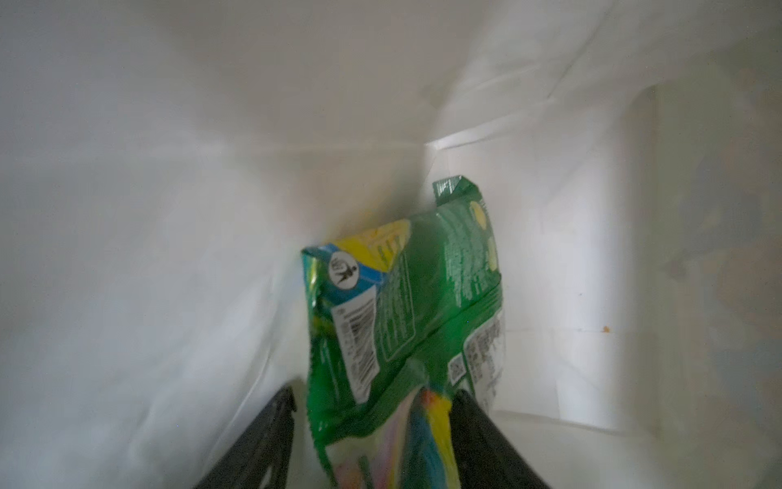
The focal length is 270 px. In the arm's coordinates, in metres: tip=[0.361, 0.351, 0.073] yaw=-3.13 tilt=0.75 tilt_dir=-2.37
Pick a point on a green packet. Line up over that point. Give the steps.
Green packet: at (403, 286)
Spot straight below the gripper: (369, 393)
Error right in the image ≈ 0.016 m
Error up in the image ≈ 0.035 m
Image right, in the arm's axes = (cos(yaw), sin(yaw)) = (cos(-3.13), sin(-3.13)) = (-1.000, -0.012)
Image up, in the arm's axes = (-sin(yaw), cos(yaw)) = (0.012, -1.000)
Move = error right × image right + error up × image up = 0.016 × (-1.000, -0.012) + 0.035 × (0.012, -1.000) = (-0.016, -0.035) m
New position = tip + move = (0.361, 0.351) + (-0.016, -0.035) = (0.345, 0.316) m
Distance to move = √((-0.016)² + (-0.035)²) = 0.038 m
Lined up to begin with (within 0.02 m)? 0.038 ≥ 0.02, so no
